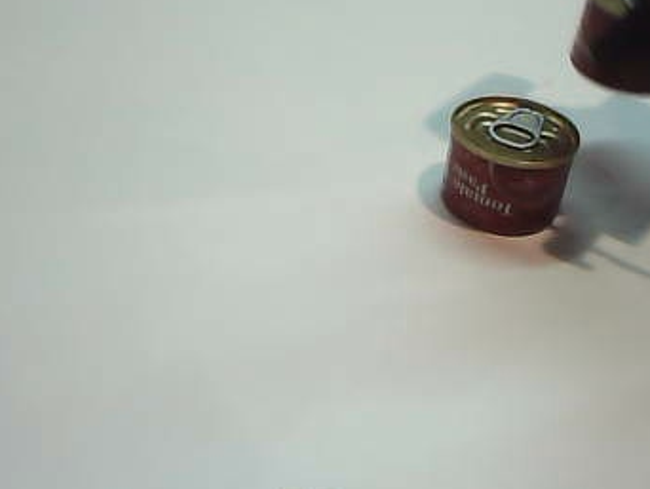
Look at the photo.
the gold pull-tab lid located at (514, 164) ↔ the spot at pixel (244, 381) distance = 5.3 inches.
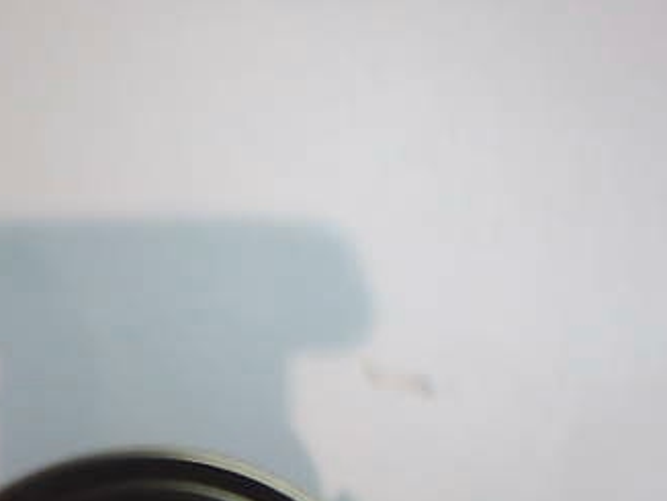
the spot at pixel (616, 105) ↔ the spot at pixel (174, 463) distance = 5.4 inches.
